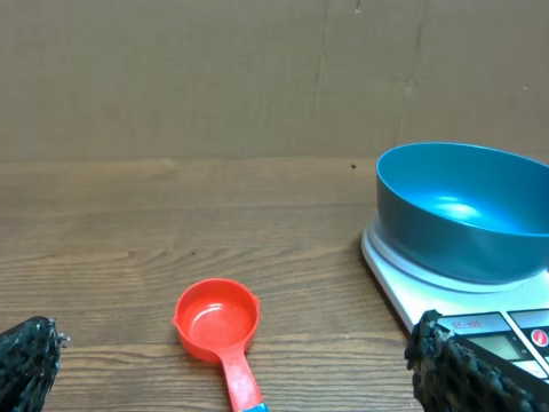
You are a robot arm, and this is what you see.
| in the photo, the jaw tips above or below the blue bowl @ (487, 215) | Below |
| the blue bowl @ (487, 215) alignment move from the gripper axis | Right: 25.4 cm; down: 10.1 cm |
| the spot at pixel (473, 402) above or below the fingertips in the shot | Below |
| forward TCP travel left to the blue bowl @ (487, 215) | 26.4 cm |
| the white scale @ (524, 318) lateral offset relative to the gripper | Right: 22.6 cm |
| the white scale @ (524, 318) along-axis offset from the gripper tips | 15.2 cm |
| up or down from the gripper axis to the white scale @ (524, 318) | Down |
